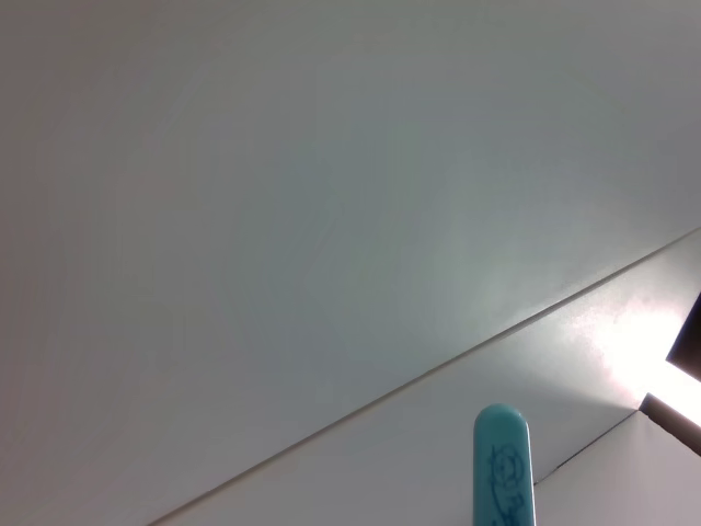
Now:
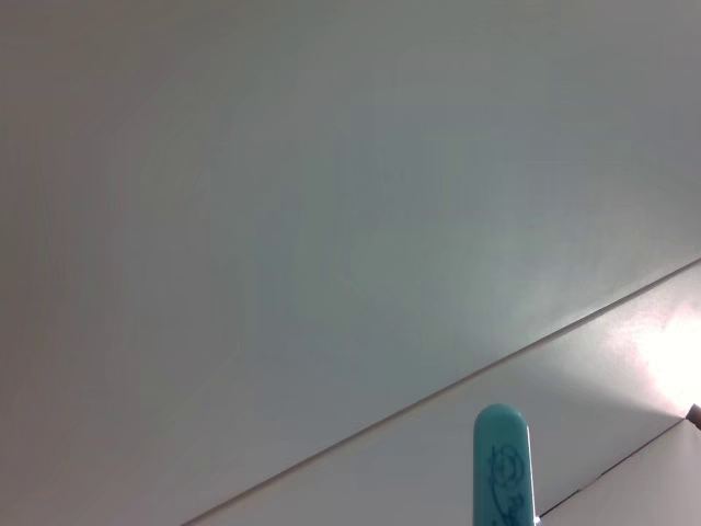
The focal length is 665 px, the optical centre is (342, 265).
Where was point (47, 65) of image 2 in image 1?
out of view
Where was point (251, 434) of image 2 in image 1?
[196, 442]
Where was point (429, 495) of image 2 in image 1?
[385, 495]
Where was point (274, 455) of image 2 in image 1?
[221, 462]
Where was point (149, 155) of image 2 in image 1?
[73, 158]
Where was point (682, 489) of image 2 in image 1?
[636, 479]
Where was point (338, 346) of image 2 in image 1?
[286, 350]
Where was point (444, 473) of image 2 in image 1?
[399, 472]
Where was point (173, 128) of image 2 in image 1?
[98, 130]
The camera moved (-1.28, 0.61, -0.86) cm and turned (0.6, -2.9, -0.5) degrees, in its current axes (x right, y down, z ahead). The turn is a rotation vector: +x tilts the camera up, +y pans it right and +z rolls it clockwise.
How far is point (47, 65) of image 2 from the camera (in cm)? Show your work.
In image 1: out of view, so can't triangulate
Depth by eye ≈ 25.9 cm
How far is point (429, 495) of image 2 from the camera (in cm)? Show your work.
In image 1: (385, 495)
Lens distortion: small
With the camera's turn undone = (385, 495) rotated by (-0.6, 2.9, 0.5) degrees = (417, 504)
Parallax in x = 417 - 429 = -12 px
Pixels from centre = 417 - 342 = 75 px
Depth = (focal length · move right - pixels from centre · move ahead) / parallax = (665 · (-1.28) - 75 · (-0.86)) / (-12) = (-851.2 - (-64.5)) / (-12) = -786.7 / (-12) = 65.6 cm
